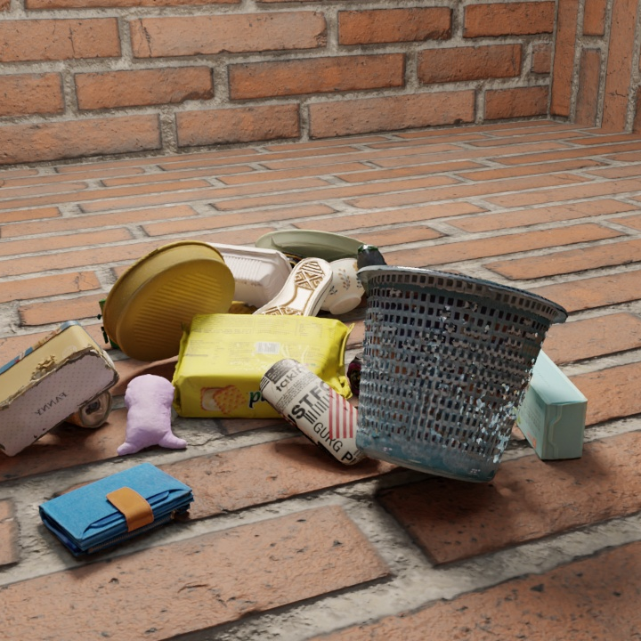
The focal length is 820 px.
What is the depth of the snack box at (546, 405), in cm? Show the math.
Edge pixels: (549, 357), (539, 458)
Physical span ~ 12.4 cm
Span in the image = sqrt((549 - 539)**2 + (458 - 357)**2) = 101 px
Depth = focal length * physical span / span in the image = 820 * 12.4 / 101 = 100.7 cm
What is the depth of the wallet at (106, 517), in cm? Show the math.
Edge pixels: (54, 534), (182, 482)
Physical span ~ 14.3 cm
Span in the image = sqrt((182 - 54)**2 + (534 - 482)**2) = 138 px
Depth = focal length * physical span / span in the image = 820 * 14.3 / 138 = 85.0 cm
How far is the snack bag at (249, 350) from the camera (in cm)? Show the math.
Edge pixels: (175, 366), (346, 366)
Physical span ~ 22.8 cm
Span in the image = 346 - 175 = 171 px
Depth = focal length * physical span / span in the image = 820 * 22.8 / 171 = 109.3 cm
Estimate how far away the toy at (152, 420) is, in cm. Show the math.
Edge pixels: (147, 374), (147, 447)
Physical span ~ 9.1 cm
Span in the image = 447 - 374 = 73 px
Depth = focal length * physical span / span in the image = 820 * 9.1 / 73 = 102.2 cm
